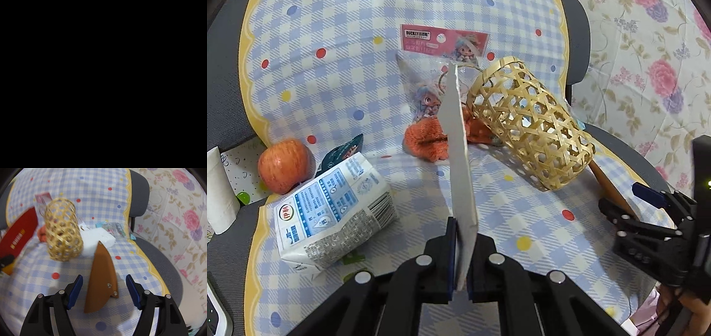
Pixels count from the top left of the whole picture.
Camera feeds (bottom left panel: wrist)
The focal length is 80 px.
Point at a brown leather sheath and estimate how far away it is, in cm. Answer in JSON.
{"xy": [102, 279], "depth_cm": 13.0}
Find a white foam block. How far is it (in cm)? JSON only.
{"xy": [98, 240], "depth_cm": 18.7}
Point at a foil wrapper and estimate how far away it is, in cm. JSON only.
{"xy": [116, 230], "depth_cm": 29.4}
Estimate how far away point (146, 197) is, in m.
0.262
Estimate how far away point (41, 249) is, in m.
0.165
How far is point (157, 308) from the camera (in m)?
0.102
